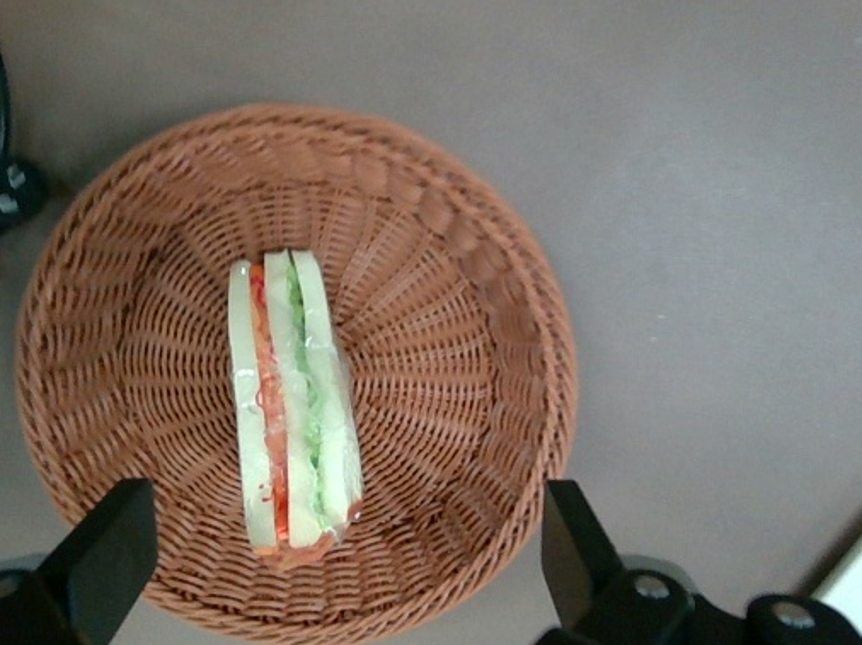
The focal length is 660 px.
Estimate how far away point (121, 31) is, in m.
0.366
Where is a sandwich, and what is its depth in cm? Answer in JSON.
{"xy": [293, 414], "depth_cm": 29.9}
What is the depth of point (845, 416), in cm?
39.1
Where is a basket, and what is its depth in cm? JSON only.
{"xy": [450, 313], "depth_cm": 37.1}
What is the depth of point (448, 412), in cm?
38.1
